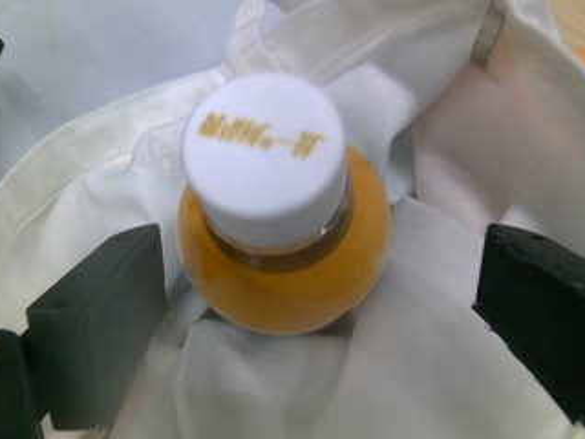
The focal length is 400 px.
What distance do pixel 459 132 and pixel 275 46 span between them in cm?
9.8

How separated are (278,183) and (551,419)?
0.120 meters

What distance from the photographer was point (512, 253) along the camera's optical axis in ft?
0.273

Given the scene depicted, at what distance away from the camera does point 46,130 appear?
0.887 ft

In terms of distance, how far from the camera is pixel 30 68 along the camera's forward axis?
0.950 ft

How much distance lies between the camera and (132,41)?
0.951ft

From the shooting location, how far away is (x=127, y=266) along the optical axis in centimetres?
7.8

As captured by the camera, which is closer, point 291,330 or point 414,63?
point 291,330

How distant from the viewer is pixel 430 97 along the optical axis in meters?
0.163

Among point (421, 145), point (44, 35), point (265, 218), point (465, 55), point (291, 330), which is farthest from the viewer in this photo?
point (44, 35)

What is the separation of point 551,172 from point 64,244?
0.207m

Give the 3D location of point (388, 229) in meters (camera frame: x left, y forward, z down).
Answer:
(-0.025, 0.103, 0.003)

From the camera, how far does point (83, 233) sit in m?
0.177

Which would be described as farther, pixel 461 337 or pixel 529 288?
pixel 461 337

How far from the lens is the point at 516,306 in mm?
84

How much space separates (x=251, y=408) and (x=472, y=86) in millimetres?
156

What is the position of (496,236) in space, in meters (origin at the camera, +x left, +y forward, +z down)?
(-0.045, 0.089, 0.004)
